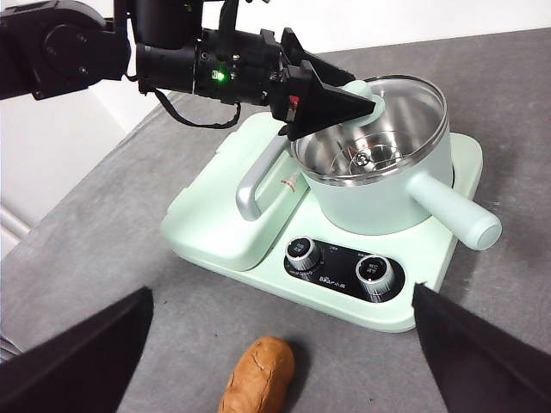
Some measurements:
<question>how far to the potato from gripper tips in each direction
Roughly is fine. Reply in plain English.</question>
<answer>Seen from the gripper's frame, the fingertips reach the potato by moving 0.02 metres left, 0.21 metres down and 0.18 metres forward.</answer>
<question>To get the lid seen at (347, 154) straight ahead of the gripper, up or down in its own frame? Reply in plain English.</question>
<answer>In the end effector's frame, the vertical direction toward the lid seen at (347, 154) is down.</answer>
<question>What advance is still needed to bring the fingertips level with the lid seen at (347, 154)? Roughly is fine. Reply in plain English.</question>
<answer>Along where the gripper points, the separation between its tips and the lid seen at (347, 154) is 0.30 metres.</answer>
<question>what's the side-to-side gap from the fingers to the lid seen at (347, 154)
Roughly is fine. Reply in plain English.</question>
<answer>Measured left/right from the fingertips, the lid seen at (347, 154) sits 0.07 metres right.</answer>
